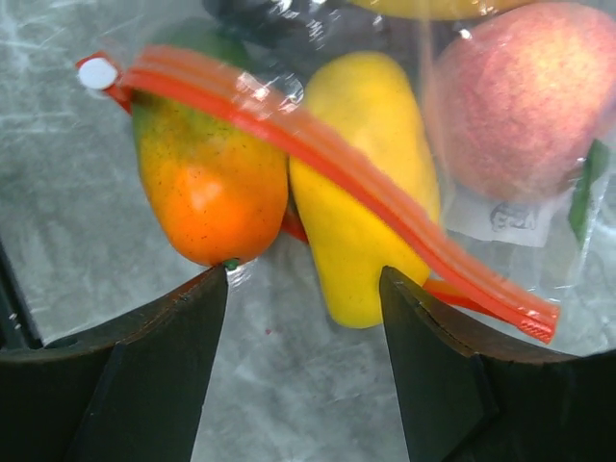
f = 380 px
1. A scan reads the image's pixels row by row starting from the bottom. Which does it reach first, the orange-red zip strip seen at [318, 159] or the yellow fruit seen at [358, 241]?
The yellow fruit
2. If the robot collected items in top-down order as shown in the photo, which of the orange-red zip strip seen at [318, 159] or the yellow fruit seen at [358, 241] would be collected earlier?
The orange-red zip strip
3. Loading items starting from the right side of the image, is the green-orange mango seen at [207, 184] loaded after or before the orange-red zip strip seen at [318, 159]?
After
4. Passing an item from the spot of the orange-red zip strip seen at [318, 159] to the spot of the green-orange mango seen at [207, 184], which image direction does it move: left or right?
Left
